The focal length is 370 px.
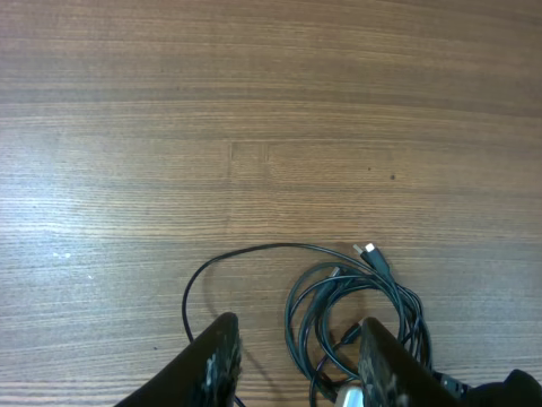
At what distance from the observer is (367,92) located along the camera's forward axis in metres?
0.402

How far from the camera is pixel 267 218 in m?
0.367

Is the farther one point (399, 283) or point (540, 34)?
point (540, 34)

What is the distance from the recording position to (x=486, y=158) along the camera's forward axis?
0.396 metres

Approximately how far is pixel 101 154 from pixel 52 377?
7.93 inches

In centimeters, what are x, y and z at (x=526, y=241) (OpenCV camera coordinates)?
(28.4, 4.2, 38.0)

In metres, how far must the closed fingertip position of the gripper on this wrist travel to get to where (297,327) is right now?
0.268

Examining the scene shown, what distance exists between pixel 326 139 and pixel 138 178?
7.62 inches

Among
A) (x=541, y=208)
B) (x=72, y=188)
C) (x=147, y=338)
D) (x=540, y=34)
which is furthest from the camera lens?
(x=540, y=34)

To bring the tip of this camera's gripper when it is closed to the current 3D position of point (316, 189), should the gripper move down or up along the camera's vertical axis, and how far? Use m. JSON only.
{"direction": "up", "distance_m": 0.048}

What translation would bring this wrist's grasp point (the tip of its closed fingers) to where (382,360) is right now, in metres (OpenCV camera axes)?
(0.014, -0.004, -0.026)

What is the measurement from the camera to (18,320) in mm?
336

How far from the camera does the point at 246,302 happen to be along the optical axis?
350mm

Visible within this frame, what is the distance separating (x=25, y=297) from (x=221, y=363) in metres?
0.336

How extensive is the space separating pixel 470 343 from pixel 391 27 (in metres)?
0.362

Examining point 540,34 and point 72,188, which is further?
point 540,34

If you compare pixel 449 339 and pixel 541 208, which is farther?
pixel 541 208

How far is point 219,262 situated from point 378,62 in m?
0.283

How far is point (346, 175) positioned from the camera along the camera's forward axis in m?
0.381

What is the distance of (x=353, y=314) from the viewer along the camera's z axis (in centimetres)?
35.3

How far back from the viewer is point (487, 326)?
1.178ft

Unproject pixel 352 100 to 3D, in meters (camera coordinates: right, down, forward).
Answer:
(0.091, -0.114, 0.399)

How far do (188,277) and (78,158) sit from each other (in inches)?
6.11

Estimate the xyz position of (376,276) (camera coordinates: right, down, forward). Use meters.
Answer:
(0.106, 0.073, 0.357)

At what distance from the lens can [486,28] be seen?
430mm

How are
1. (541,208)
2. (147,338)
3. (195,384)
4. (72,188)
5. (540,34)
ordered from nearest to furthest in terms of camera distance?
(195,384) → (147,338) → (72,188) → (541,208) → (540,34)

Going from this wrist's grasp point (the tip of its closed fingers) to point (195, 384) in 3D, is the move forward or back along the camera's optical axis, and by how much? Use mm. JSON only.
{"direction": "back", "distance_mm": 33}
